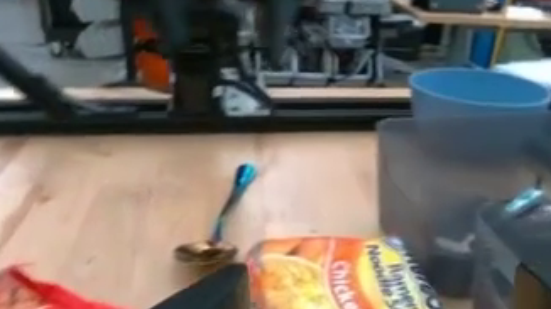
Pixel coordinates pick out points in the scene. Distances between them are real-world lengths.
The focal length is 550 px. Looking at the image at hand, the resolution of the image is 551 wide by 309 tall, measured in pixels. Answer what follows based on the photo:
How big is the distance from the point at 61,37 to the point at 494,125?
12.602 feet

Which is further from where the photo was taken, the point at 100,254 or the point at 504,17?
the point at 504,17

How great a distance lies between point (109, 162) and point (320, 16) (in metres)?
1.797

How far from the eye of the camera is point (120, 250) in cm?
39.8

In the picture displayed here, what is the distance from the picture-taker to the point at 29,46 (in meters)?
4.011

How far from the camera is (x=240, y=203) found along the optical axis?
46.6 cm

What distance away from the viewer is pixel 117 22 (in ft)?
8.628

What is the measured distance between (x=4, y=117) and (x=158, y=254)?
314mm

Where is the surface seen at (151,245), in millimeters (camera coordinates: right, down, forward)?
(-90, 67, 405)

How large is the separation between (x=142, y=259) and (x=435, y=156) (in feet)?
0.810

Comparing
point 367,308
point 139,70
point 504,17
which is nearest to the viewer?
point 367,308

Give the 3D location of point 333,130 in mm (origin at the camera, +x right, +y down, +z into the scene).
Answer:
(69, -27, 633)

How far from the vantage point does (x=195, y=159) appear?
0.553 metres

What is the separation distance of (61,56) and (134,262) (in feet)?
12.517

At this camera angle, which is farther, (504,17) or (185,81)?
(504,17)

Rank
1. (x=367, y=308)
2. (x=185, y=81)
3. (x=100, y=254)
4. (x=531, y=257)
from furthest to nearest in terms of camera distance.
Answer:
(x=185, y=81) → (x=100, y=254) → (x=531, y=257) → (x=367, y=308)

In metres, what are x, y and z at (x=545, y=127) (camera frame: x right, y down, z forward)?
(0.244, -0.025, 0.473)

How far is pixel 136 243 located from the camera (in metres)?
0.405

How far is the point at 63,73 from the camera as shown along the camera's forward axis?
349.1 cm

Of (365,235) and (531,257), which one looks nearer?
(531,257)

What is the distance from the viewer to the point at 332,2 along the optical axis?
2.140 metres

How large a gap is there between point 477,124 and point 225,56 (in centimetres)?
28.4

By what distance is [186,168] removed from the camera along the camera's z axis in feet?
1.756
